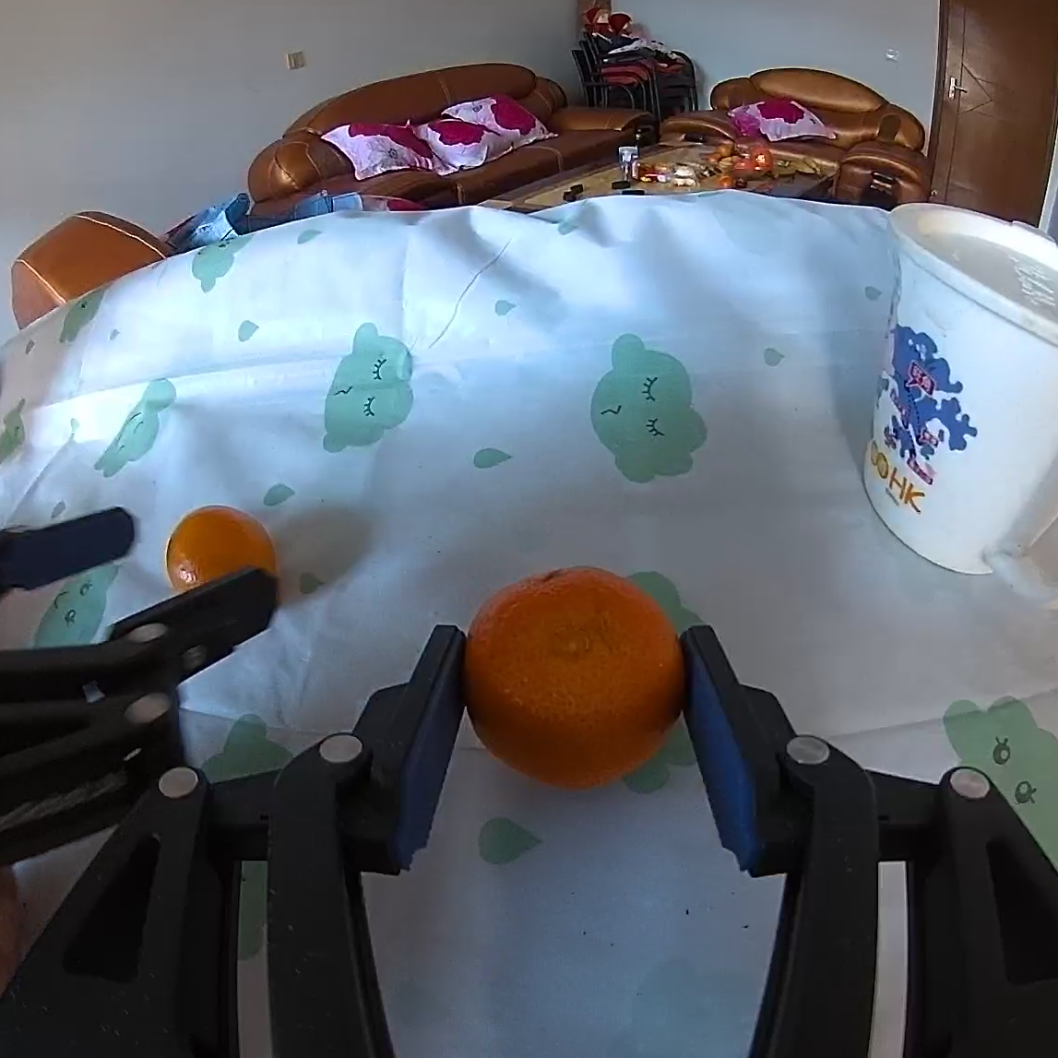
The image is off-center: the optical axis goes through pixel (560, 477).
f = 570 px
<question>Where would the white mug be in the camera's coordinate system (x right, y down, z forward)? Give x, y, z in centimetres.</question>
<answer>[10.8, -3.1, 10.1]</answer>
